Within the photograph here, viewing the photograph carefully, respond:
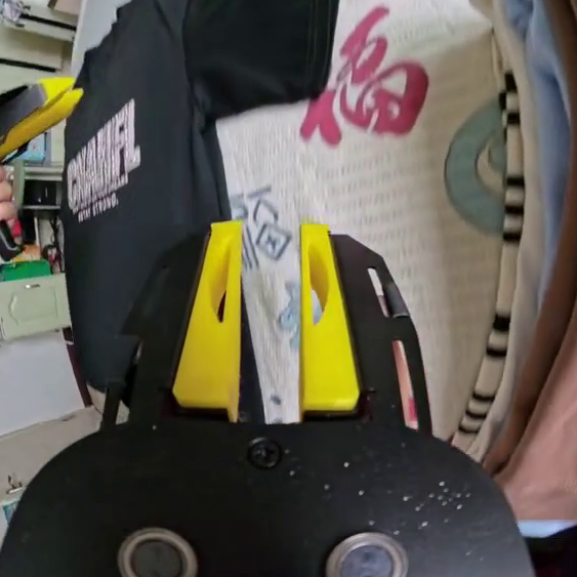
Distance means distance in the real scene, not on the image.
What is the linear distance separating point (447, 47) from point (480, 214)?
0.474ft

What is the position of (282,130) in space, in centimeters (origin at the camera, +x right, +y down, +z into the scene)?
(-0.5, -16.3, 27.1)

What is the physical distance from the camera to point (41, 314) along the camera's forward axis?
83.72 inches

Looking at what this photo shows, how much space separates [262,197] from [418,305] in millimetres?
195

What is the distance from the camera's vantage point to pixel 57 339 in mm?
2457

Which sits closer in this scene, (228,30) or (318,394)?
(318,394)

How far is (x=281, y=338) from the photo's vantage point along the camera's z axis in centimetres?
33.9

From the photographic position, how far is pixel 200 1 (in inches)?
10.75

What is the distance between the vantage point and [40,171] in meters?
1.744

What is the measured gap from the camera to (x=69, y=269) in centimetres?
67.4

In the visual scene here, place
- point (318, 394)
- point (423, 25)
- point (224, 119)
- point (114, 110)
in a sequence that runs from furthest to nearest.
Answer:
point (114, 110), point (224, 119), point (423, 25), point (318, 394)

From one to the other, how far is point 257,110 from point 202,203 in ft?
0.438

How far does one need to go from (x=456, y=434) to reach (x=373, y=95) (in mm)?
337

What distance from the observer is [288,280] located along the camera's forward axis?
12.31 inches

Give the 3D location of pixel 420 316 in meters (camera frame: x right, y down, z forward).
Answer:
(0.119, 0.028, 0.250)

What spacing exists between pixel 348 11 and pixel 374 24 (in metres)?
0.034

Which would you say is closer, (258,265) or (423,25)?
(423,25)

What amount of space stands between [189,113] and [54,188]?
2497 mm

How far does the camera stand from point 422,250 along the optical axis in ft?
0.767

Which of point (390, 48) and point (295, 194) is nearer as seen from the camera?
point (390, 48)

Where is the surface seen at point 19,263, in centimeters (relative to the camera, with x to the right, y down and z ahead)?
(-241.7, -10.5, 193.3)

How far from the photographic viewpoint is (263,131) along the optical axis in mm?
284

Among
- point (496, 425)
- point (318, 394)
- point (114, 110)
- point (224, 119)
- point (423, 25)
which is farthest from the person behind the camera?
point (114, 110)
